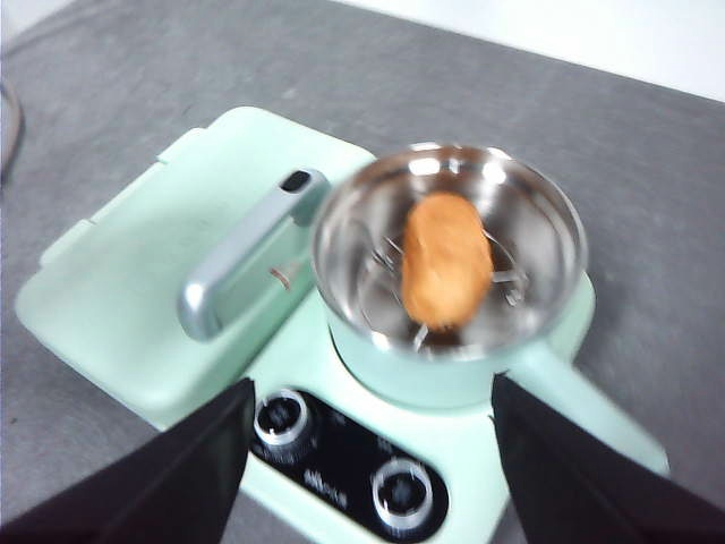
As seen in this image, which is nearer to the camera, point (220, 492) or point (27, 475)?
point (220, 492)

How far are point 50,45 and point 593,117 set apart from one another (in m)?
0.723

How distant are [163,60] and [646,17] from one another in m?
0.579

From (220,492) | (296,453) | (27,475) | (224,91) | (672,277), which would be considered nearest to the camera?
(220,492)

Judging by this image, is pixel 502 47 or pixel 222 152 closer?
pixel 222 152

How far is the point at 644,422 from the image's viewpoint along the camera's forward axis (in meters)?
0.365

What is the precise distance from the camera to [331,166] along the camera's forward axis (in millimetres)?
410

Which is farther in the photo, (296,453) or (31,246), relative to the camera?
(31,246)

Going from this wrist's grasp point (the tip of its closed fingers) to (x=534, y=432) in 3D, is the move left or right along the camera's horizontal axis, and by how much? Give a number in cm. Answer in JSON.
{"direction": "right", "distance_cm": 2.8}

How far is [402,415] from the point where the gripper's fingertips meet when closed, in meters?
0.212

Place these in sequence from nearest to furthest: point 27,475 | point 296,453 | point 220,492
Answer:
point 220,492
point 296,453
point 27,475

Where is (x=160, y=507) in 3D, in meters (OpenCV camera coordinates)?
(-0.032, 0.036, 0.079)

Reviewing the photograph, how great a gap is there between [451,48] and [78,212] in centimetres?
47.4

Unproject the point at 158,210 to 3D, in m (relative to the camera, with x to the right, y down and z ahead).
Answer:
(-0.165, -0.046, 0.395)

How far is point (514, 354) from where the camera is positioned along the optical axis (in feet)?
0.864

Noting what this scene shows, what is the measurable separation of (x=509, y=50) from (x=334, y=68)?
218 mm

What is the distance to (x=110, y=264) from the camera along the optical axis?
0.367 meters

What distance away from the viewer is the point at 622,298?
0.424 m

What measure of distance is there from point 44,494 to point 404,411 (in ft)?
0.874

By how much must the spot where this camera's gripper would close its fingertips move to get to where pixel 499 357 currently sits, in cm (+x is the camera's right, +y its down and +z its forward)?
(6.3, 1.5, 13.5)

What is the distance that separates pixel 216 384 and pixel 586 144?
16.98 inches

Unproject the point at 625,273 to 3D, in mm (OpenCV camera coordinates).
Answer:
(217, 3, 438)

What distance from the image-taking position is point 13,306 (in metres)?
0.461

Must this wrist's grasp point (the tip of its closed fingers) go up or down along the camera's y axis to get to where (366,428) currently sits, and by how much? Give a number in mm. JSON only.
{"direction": "down", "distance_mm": 70}

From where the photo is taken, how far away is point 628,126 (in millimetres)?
543

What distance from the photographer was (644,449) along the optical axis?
0.238 meters

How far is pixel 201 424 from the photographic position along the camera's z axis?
96 mm
